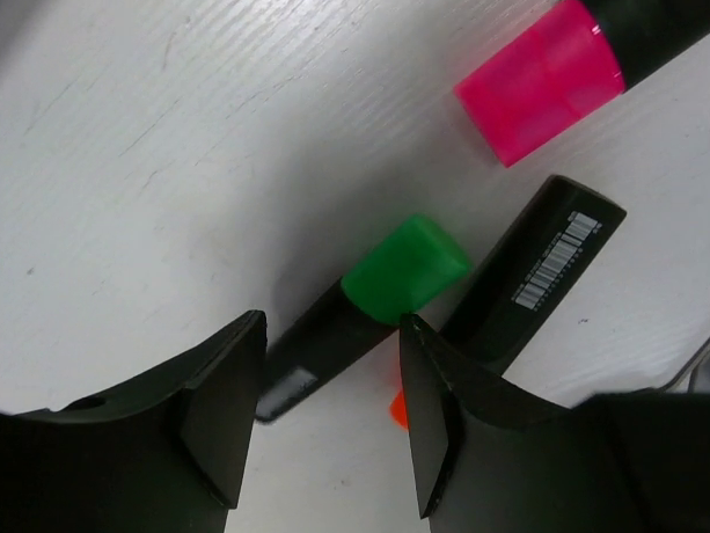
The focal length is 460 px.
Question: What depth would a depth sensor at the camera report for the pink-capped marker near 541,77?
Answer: It's 4.2 inches away.

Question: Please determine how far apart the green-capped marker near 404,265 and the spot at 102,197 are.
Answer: It comes to 4.0 inches.

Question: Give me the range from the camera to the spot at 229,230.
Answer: Approximately 5.9 inches.

